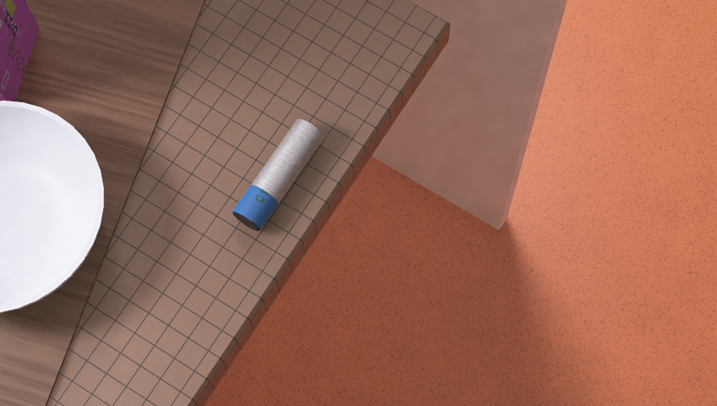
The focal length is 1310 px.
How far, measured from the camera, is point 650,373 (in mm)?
1539

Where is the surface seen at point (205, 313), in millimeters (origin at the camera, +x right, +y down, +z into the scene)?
(-83, 60, 709)

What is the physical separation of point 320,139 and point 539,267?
895mm

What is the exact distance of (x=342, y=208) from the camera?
5.294ft

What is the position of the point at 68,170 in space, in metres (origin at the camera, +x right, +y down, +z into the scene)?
(-0.160, -0.018, 0.722)

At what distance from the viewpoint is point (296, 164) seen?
2.362 feet

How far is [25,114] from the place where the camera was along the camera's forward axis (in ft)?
2.344

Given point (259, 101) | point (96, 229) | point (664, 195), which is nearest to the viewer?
point (96, 229)

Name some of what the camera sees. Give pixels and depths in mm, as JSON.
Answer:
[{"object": "battery", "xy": [278, 174], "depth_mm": 715}]

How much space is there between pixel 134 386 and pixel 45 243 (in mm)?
94

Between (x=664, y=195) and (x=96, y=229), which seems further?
(x=664, y=195)

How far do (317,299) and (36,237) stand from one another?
34.37 inches

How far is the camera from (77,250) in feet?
2.306

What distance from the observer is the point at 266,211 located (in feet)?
2.338

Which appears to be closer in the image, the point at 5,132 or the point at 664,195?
the point at 5,132

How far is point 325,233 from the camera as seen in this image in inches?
63.13

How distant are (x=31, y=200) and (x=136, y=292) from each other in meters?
0.079

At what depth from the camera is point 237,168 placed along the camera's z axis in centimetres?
73.6
